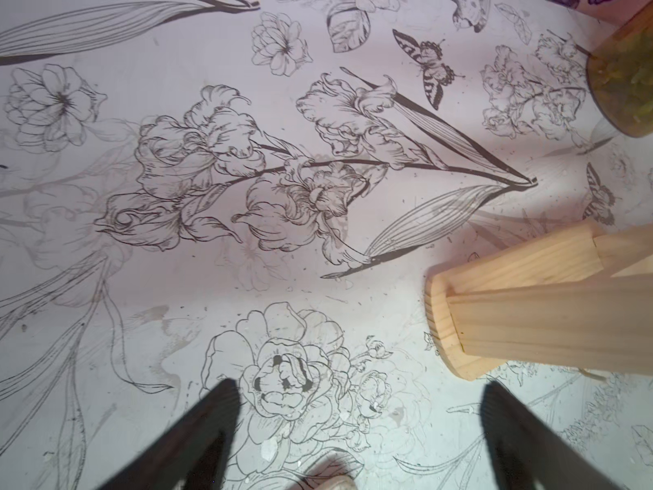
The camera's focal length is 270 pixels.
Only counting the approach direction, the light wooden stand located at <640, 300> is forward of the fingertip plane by 0.04 metres.
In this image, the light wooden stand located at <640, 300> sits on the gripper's right.
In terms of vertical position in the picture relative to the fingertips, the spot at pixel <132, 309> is further up.
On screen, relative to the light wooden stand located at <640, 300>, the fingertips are lower.
